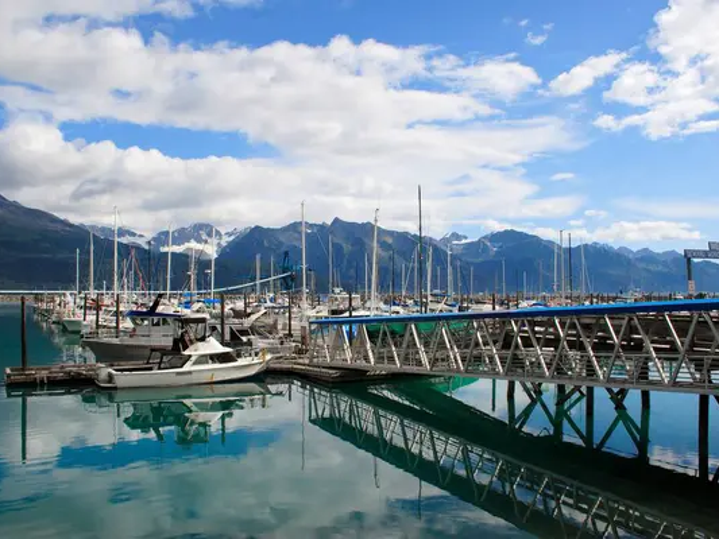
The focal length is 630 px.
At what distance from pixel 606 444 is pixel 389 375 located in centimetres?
1772

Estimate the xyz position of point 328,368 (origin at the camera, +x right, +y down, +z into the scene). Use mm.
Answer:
(-2201, 7044, 44687)

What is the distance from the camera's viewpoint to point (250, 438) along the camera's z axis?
28.6m

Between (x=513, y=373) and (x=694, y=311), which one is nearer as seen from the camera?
(x=694, y=311)

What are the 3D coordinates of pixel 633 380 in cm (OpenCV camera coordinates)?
(1007, 410, 2318)

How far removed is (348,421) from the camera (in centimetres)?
3256

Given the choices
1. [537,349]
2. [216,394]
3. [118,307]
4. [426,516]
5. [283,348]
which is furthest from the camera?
[118,307]

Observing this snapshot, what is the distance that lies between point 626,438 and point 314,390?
1949 centimetres

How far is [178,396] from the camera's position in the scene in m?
38.4

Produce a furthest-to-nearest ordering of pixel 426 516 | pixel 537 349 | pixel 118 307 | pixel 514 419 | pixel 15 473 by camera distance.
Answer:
pixel 118 307 → pixel 514 419 → pixel 537 349 → pixel 15 473 → pixel 426 516

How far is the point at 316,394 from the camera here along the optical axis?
129 feet

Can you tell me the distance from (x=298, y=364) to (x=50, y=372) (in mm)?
16512

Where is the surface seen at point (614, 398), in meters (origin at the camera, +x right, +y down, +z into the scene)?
(12.41, 6.28, 30.67)

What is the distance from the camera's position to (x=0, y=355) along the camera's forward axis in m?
59.3

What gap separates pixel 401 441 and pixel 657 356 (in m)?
11.4

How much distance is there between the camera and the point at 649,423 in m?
30.5

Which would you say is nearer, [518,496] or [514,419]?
[518,496]

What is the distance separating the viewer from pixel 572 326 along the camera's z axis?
43171 millimetres

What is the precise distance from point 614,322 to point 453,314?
1176 cm

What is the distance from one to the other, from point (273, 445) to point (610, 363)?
47.0 feet

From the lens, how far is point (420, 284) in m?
60.1

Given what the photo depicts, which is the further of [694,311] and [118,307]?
[118,307]

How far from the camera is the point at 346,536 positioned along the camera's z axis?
677 inches
